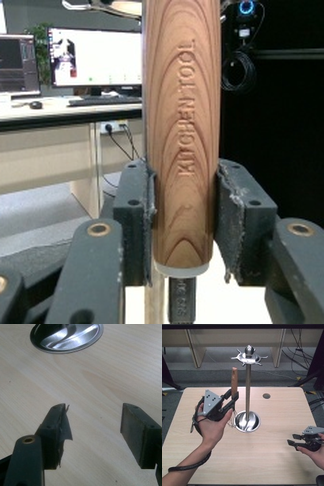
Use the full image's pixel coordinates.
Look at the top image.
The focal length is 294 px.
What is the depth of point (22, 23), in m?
3.947
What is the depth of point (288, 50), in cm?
114.6
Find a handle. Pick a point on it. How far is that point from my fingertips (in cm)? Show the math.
Where the fingertips would meet: at (183, 181), depth ≈ 11.4 cm
Handle: at (183, 129), depth ≈ 9.5 cm
Ahead = object depth - fingertip depth = 9.5 - 11.4 = -1.9 cm
Right of the fingertips ≈ -0.2 cm
Down from the fingertips ≈ -1.8 cm
Distance = sqrt(ahead^2 + right^2 + down^2) = sqrt((-1.9)^2 + (-0.2)^2 + (-1.8)^2) = 2.6 cm
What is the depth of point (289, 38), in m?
1.137
